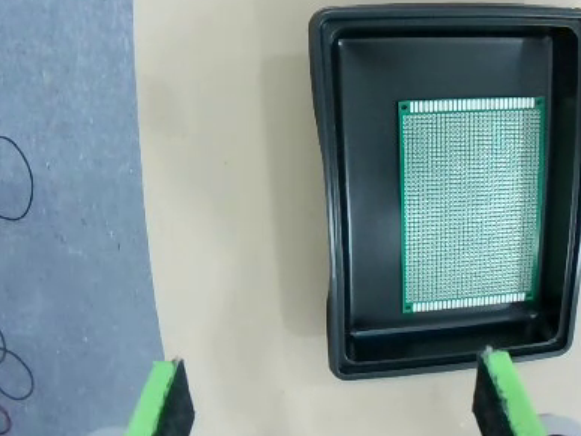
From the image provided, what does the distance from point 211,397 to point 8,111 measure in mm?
1074

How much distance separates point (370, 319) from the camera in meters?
0.30

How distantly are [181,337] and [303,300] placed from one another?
75mm

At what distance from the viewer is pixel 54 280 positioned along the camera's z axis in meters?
1.26

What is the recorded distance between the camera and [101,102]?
44.27 inches

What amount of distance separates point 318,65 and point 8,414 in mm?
1613

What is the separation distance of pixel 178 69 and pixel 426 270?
0.557ft

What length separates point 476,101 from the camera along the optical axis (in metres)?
0.26

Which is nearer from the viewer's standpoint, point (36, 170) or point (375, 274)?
point (375, 274)

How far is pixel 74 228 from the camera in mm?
1219

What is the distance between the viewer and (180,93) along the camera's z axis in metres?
0.27

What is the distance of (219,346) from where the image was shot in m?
0.31

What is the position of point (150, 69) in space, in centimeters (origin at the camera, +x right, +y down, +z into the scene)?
(-7.2, -7.4, 26.2)

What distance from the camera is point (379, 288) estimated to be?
0.969 ft

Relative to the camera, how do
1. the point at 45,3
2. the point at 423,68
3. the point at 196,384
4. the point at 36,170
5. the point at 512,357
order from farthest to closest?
the point at 36,170
the point at 45,3
the point at 196,384
the point at 512,357
the point at 423,68

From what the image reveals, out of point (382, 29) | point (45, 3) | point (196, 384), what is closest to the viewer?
point (382, 29)

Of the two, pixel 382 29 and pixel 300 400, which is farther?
pixel 300 400

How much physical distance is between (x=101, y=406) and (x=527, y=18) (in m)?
1.46

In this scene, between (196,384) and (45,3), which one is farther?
(45,3)

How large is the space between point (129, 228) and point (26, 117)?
0.36m

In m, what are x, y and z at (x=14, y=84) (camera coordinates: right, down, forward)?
(-0.641, -0.299, 1.111)

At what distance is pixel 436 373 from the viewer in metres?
0.28

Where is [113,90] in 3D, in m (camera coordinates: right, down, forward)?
(-0.389, -0.273, 1.115)
